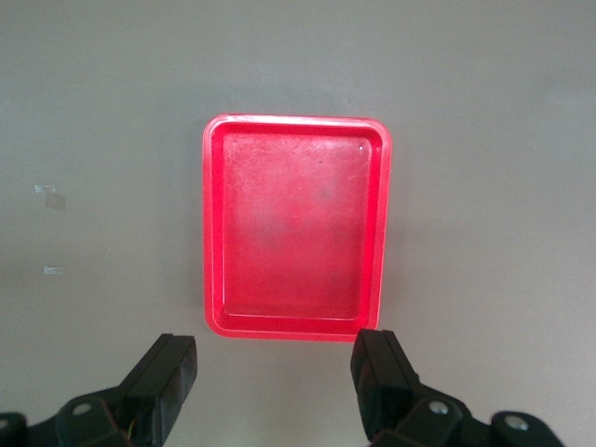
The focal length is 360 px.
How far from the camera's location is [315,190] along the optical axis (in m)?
0.539

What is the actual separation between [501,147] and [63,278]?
707 millimetres

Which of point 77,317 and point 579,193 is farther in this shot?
point 77,317

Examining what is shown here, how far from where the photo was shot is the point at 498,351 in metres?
0.580

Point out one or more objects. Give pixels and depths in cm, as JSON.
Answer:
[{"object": "red tray", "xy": [212, 233], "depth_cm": 53.2}]

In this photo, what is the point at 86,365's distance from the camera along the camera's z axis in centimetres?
60.3

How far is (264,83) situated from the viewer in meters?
0.516

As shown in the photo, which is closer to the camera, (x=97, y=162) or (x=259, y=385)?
(x=97, y=162)

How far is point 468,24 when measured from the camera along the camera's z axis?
1.624ft

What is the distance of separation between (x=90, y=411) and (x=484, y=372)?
63.3 cm

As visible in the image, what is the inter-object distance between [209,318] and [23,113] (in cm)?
41.4

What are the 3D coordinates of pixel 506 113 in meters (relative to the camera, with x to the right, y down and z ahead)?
(0.296, -0.161, 0.514)

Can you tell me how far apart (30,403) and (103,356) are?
165mm

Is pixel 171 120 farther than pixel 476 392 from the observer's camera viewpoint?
No

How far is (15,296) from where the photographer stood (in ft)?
1.918

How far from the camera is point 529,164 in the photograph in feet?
1.726

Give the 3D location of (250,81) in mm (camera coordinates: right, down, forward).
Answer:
(-71, -206, 516)

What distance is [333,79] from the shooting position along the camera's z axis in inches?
20.18
